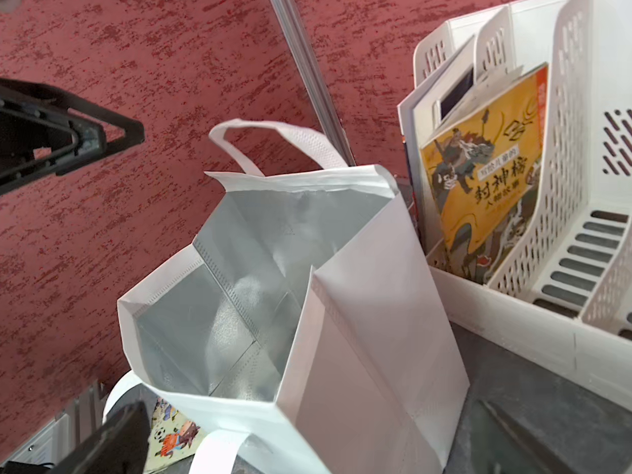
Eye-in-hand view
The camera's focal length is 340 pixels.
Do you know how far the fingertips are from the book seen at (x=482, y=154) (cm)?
34.8 centimetres
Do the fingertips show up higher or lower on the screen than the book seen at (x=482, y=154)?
lower
